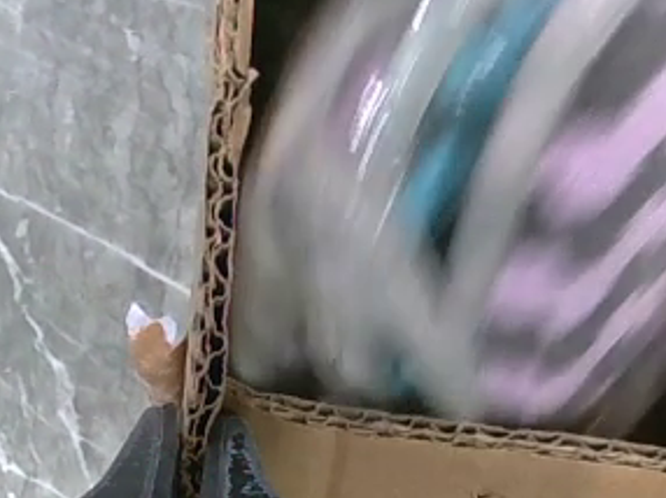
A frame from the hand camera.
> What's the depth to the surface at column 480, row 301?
13.3 centimeters
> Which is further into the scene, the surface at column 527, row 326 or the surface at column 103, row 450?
the surface at column 103, row 450
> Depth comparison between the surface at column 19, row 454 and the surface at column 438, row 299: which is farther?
the surface at column 19, row 454
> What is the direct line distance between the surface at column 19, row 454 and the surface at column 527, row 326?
30.8 centimeters
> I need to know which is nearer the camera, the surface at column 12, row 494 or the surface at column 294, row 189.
the surface at column 294, row 189
